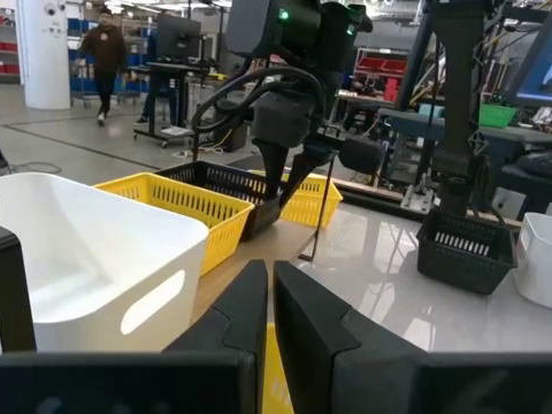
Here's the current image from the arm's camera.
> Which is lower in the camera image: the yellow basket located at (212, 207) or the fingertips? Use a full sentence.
The fingertips are lower in the camera image.
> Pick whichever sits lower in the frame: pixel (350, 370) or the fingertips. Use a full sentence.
Pixel (350, 370) is lower in the frame.
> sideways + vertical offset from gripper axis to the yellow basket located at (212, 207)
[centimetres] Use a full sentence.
In the gripper's own frame, pointing the fingers straight at the yellow basket located at (212, 207) calls for a shift of 4.2 cm to the left and 10.1 cm down.
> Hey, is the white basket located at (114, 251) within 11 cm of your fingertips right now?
no
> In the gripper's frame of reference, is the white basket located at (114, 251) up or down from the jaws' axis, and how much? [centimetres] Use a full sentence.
The up/down offset of the white basket located at (114, 251) from the tool axis, in the gripper's own frame, is 9.5 cm down.
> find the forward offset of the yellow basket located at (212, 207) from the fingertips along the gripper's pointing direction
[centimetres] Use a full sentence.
To be level with the yellow basket located at (212, 207), the gripper must still advance 34.7 cm.
